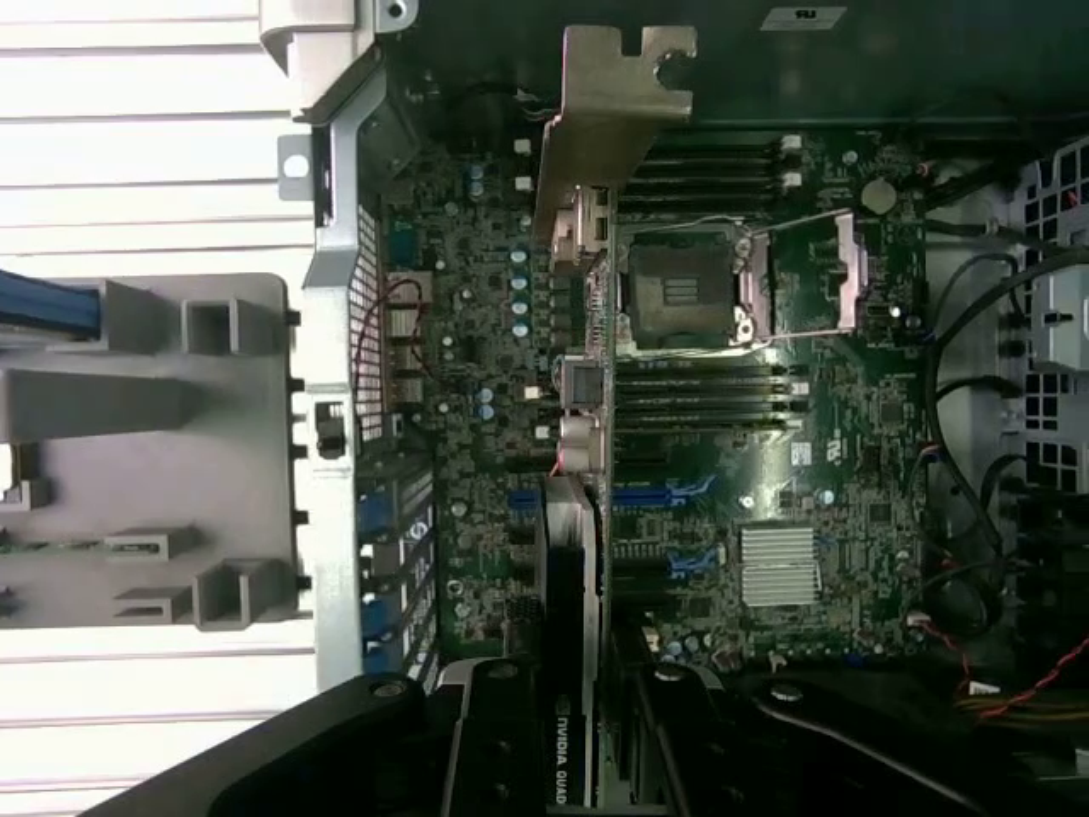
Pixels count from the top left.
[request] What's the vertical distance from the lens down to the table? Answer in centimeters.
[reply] 39.7
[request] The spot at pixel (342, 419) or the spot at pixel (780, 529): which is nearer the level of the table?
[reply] spot at pixel (780, 529)
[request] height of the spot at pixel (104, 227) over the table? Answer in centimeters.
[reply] 0.0
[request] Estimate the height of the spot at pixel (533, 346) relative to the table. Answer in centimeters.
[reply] 1.6
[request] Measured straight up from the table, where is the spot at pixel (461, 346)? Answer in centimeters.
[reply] 1.8
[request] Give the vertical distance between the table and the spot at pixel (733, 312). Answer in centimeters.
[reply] 1.7
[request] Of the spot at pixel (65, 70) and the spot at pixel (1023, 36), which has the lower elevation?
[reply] spot at pixel (65, 70)
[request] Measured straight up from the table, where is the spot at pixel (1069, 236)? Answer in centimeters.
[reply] 3.6
